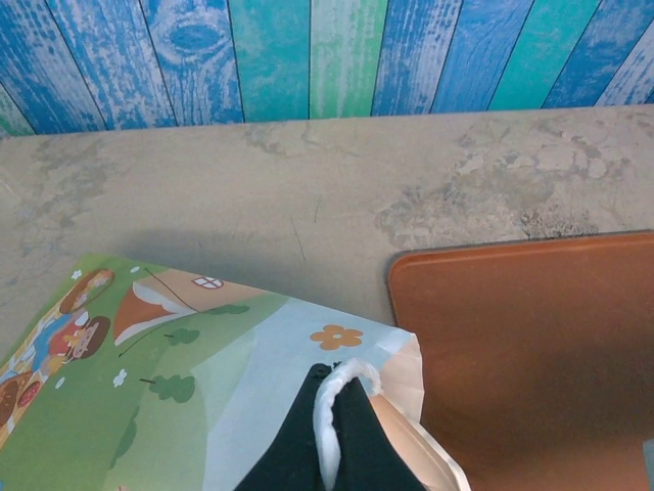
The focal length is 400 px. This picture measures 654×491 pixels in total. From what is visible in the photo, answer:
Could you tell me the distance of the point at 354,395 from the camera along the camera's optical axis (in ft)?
0.25

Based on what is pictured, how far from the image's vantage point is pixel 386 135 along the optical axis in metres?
0.56

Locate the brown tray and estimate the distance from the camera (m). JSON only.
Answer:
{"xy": [531, 348], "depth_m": 0.397}

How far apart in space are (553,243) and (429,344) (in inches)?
7.89

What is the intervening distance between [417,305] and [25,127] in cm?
56.4

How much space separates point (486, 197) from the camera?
0.51 meters

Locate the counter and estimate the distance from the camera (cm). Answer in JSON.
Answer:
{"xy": [307, 194], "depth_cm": 49.3}

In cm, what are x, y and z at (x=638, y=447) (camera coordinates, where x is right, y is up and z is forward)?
(27.5, -17.9, 35.1)

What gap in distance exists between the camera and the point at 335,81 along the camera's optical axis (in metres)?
0.55

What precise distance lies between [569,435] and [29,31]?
27.26 inches

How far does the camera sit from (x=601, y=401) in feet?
1.22

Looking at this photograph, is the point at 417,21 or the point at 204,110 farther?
the point at 204,110

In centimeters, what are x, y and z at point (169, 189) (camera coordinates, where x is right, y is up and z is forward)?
(-19.5, 6.9, 48.7)

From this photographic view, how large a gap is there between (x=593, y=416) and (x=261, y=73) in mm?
534

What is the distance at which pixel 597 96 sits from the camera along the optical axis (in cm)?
63.8

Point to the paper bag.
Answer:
(184, 378)

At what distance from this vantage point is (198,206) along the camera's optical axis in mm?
475

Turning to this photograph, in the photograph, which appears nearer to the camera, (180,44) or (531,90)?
(180,44)

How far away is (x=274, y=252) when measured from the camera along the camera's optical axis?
446mm

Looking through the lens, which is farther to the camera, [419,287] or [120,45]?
[120,45]
